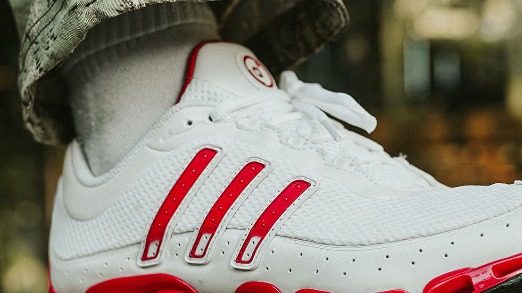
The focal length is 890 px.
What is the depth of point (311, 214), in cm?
46.5
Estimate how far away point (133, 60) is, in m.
0.516
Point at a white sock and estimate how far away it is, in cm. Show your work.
Position in the image: (131, 75)
Edge pixels: (82, 146), (185, 3)
Size in pixels = sqrt((185 - 82)**2 + (146 - 3)**2) = 176 px
Actual size ~ 10.3 cm
Distance = focal length * actual size / size in pixels = 890 * 10.3 / 176 = 52.1 cm
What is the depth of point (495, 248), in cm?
43.1
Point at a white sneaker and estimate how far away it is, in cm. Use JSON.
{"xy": [283, 226], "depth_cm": 46.6}
